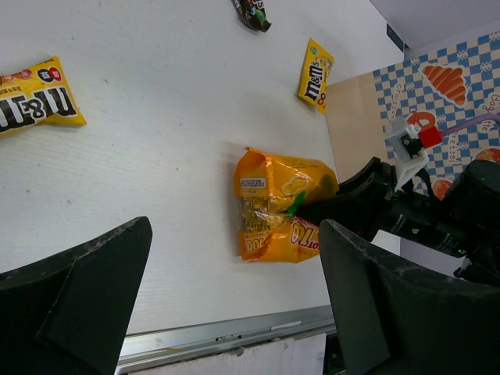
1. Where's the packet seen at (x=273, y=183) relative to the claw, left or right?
right
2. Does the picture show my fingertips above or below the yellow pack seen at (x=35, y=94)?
below
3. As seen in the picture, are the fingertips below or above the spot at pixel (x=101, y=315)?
above
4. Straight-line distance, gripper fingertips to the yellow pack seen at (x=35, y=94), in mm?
221
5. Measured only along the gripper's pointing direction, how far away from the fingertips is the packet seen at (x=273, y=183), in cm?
16.8
